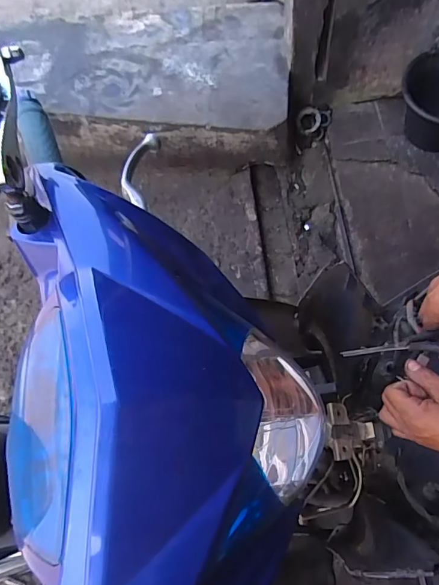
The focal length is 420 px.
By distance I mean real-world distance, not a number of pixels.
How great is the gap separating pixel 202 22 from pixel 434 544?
63.74 inches

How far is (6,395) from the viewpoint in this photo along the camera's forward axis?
4.554 feet

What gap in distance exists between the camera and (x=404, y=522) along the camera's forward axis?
0.500 metres

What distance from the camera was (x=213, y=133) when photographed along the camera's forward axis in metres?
1.405

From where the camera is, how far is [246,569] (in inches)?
10.13

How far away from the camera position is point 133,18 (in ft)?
5.211

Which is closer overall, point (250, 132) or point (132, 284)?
point (132, 284)

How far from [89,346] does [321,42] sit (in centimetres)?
137.7

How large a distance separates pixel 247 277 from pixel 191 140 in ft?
1.527

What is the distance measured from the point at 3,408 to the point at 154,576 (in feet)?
4.303

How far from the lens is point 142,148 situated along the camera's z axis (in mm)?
464

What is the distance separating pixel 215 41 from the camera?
152.0 centimetres

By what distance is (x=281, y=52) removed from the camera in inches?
56.98

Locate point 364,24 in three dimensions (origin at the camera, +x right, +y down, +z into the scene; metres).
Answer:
(0.435, -0.758, 1.301)

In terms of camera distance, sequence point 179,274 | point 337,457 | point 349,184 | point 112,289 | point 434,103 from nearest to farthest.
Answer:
point 112,289 < point 179,274 < point 337,457 < point 434,103 < point 349,184

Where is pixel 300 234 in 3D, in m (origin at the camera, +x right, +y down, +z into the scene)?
(0.292, -0.185, 1.458)

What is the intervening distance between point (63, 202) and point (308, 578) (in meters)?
0.441

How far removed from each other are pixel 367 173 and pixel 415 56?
0.372m

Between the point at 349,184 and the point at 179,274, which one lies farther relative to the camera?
the point at 349,184

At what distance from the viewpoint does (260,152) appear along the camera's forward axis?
1445 mm

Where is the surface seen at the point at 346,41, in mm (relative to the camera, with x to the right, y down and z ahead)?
(397, -731, 1342)

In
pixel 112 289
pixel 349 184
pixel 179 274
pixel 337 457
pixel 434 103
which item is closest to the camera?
pixel 112 289

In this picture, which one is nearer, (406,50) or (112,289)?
(112,289)
